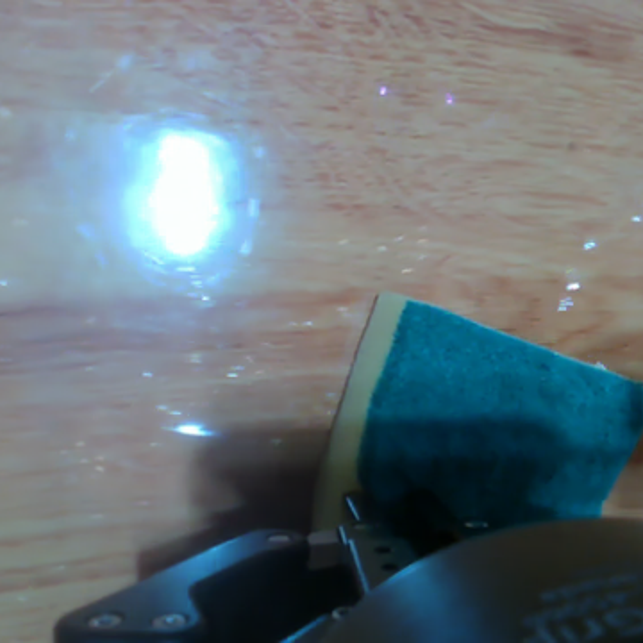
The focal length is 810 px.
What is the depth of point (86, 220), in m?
0.229
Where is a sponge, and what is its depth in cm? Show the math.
Position in the image: (488, 422)
Edge pixels: (339, 405), (605, 494)
Span in the image = √((605 - 339)² + (494 - 405)²) = 280 px
Physical span ≈ 7.8 cm
Depth = focal length · physical span / span in the image = 810 · 7.8 / 280 = 22.6 cm
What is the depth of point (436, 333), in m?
0.226
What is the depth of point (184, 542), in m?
0.233
